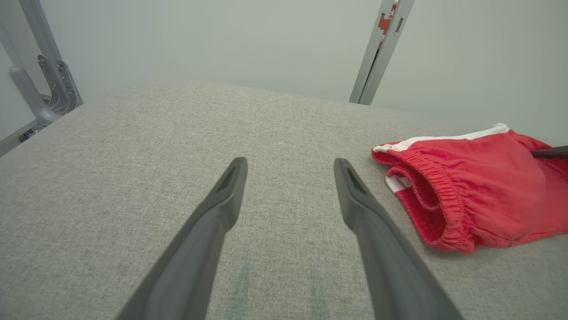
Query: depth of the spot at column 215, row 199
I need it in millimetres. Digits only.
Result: 78
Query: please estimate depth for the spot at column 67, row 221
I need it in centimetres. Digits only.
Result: 16.1
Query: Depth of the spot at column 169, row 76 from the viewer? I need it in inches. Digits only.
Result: 27.8
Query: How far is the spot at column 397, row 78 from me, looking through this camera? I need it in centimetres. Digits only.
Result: 65.8
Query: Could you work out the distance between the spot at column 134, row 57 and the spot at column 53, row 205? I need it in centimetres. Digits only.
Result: 68.0
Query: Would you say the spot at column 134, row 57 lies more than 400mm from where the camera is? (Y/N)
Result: Y
